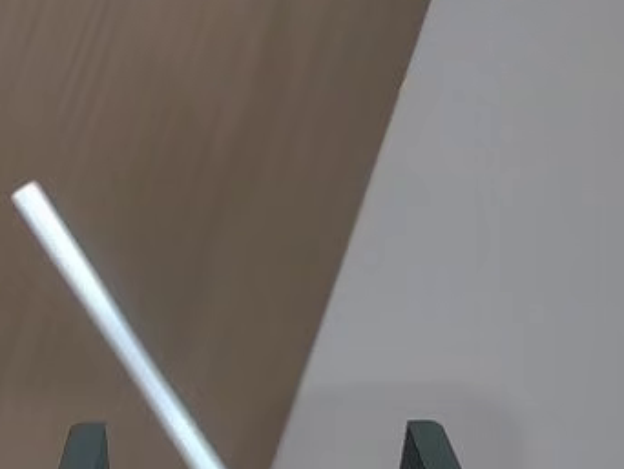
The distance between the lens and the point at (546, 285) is 25.8 inches.
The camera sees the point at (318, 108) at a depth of 24.0 inches.
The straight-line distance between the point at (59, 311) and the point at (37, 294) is 0.9 inches.
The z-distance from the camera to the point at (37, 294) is 15.8 inches.
